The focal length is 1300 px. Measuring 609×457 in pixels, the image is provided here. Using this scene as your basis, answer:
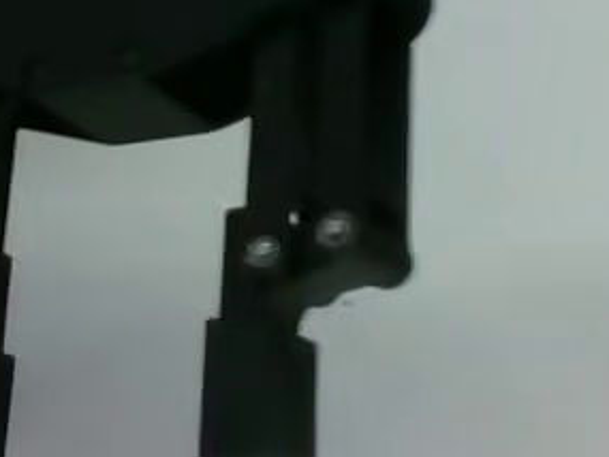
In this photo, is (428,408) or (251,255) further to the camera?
(428,408)

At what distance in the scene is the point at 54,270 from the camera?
1.144ft

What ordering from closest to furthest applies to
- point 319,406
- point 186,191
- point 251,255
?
point 251,255
point 319,406
point 186,191

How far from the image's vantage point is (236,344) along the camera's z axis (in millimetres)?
173

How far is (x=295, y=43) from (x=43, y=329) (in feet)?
0.61

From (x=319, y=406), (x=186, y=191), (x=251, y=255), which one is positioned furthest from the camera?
(x=186, y=191)

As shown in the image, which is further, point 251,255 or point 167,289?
point 167,289

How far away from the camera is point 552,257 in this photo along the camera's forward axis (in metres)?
0.36

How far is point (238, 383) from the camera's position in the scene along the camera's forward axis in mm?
173

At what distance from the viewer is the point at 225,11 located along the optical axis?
0.17m

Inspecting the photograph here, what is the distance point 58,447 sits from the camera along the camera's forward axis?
0.31m

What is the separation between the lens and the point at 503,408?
326mm

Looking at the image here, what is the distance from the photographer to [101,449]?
31.1cm

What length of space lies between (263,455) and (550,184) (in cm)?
22.4

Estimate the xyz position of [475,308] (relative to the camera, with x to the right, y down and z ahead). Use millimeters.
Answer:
(44, 21, 347)

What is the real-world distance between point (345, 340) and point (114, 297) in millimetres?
61

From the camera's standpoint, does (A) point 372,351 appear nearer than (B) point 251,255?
No

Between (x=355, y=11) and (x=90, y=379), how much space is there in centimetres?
18.1

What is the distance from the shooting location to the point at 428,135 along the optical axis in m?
0.39

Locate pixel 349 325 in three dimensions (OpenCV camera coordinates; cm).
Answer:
(1.1, 2.5, 34.1)

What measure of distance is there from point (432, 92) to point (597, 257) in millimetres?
76

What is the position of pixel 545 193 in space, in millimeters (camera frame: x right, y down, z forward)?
(67, -10, 377)

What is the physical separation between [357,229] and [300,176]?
1.1cm
